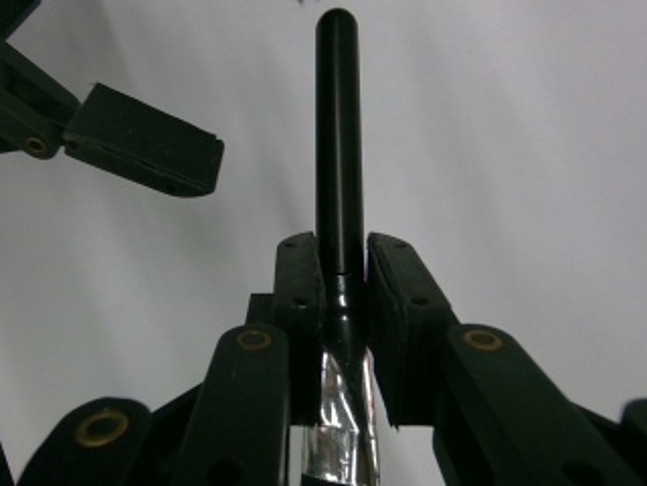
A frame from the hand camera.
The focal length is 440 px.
### Where along the depth axis is the point at [23, 177], counting from the camera?
201 millimeters

### Where along the depth axis is the point at [142, 355], counting from the camera?
195 millimeters

### Where along the depth axis is the point at [379, 353], counting from the camera?
87 millimeters

